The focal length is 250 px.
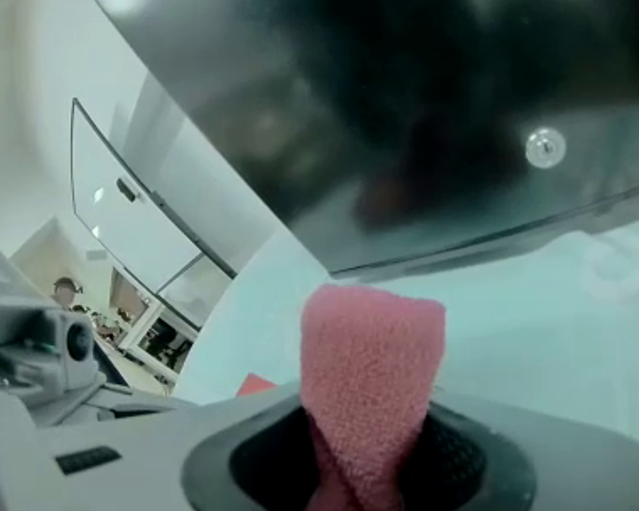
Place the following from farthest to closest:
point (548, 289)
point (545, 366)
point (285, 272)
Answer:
point (285, 272) > point (548, 289) > point (545, 366)

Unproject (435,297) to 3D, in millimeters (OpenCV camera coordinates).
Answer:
(88, 32, 178)

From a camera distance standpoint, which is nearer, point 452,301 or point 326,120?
point 326,120

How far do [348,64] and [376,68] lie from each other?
0.015m

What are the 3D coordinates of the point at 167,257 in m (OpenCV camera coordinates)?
(-0.787, 0.009, 1.253)

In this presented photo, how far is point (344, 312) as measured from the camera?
0.074 metres

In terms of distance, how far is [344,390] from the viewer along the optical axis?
0.068 metres

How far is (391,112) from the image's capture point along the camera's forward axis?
0.390 feet

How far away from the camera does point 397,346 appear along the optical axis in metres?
0.067

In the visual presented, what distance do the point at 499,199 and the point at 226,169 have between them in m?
1.143

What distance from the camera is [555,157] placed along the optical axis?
0.090m

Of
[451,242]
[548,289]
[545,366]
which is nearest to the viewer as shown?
[545,366]

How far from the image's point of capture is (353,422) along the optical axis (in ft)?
0.216

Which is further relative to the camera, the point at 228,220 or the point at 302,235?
the point at 228,220

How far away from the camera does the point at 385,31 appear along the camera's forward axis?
9.3 centimetres

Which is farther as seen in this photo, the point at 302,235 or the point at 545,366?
the point at 302,235

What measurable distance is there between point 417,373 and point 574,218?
0.136 meters

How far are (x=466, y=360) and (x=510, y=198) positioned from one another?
0.099 meters

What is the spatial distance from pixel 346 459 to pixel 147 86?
1232 millimetres

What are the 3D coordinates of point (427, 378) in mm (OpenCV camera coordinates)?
(31, 37, 67)

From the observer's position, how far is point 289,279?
40.9 cm

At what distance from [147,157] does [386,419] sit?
163.3cm

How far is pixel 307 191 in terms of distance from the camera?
0.186 m
